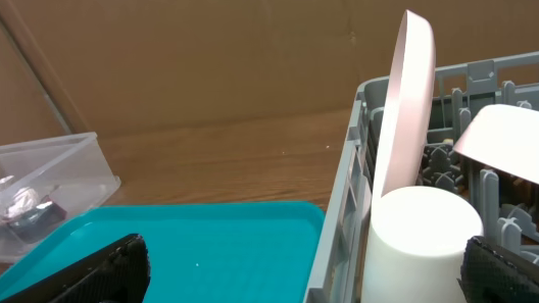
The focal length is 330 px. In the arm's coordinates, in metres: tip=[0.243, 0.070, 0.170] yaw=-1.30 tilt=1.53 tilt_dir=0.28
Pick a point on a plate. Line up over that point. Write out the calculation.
Plate: pixel (404, 103)
Spot straight below the gripper: below the picture
Gap right in the picture ≈ 0.060 m
Gap up in the picture ≈ 0.128 m
Picture right, in the arm's axes = (cos(yaw), sin(yaw)) = (cos(-1.30), sin(-1.30)) = (0.267, -0.964)
Picture up, in the arm's axes = (-sin(yaw), cos(yaw)) = (0.964, 0.267)
Move = gap right × picture right + gap up × picture up = 0.060 × (0.267, -0.964) + 0.128 × (0.964, 0.267) = (0.139, -0.024) m
New position = tip + move = (0.243, 0.070) + (0.139, -0.024) = (0.382, 0.046) m
Length of the move = √(0.139² + (-0.024)²) = 0.141 m
Lined up already (within 0.02 m)? 0.141 ≥ 0.02, so no
